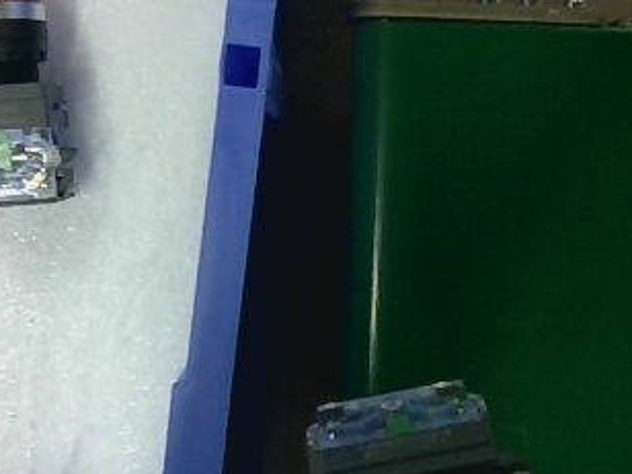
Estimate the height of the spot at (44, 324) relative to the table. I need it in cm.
3.2 cm
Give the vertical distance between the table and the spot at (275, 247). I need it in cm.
0.0 cm
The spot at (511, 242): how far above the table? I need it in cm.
7.1 cm
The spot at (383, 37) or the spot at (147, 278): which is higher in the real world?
The spot at (383, 37)
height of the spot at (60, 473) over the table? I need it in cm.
3.2 cm
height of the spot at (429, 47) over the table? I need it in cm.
7.2 cm
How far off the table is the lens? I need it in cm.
37.6 cm
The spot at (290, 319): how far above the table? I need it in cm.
0.0 cm
